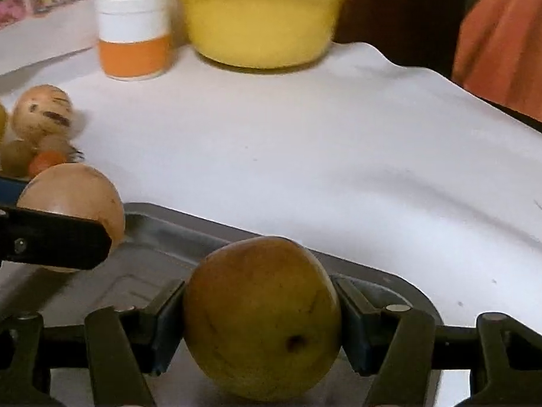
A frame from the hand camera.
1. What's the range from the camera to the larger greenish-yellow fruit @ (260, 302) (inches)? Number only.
4.3
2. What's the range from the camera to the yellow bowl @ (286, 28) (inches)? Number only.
16.8
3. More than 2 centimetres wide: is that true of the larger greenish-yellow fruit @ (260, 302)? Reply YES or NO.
YES.
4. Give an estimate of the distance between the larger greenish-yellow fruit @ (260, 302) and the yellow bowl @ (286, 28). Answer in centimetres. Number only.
37.0
